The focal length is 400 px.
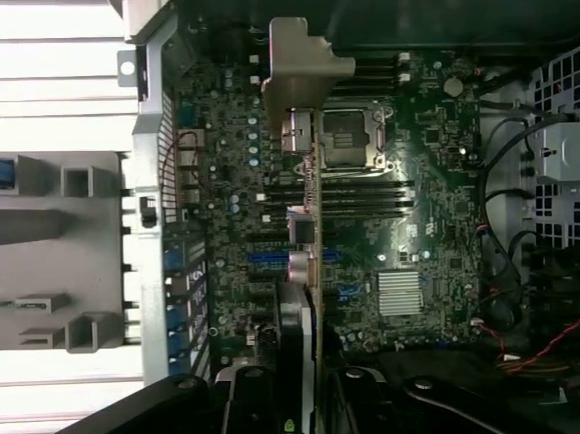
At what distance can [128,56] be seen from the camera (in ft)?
0.85

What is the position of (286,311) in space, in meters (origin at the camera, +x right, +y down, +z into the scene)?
(-0.001, 0.033, 0.135)

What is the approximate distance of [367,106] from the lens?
403 millimetres

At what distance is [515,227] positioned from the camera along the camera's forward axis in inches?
16.94

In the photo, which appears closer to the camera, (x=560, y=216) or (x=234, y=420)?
(x=234, y=420)

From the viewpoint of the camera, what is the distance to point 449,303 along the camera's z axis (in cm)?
41.2

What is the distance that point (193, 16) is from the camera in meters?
0.31

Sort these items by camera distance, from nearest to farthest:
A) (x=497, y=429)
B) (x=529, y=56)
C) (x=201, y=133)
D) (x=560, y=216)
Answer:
(x=497, y=429), (x=201, y=133), (x=560, y=216), (x=529, y=56)

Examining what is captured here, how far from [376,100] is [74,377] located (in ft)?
1.41

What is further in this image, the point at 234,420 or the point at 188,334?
the point at 188,334

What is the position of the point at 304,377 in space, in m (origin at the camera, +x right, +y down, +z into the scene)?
(0.005, 0.052, 0.127)

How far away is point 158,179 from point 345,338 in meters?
0.26

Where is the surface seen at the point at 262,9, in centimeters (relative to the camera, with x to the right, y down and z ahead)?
(-2.2, -16.7, 31.7)

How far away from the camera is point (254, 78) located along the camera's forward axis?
379 millimetres

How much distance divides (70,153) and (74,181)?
0.158ft

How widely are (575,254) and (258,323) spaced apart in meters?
0.29

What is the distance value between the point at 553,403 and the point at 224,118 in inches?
14.73

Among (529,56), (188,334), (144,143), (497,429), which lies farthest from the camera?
(529,56)

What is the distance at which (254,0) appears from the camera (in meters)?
0.30

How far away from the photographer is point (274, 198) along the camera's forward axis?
397mm

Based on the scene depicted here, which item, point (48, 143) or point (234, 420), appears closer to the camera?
point (234, 420)

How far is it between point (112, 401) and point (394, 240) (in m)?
0.34

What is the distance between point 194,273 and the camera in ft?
1.08
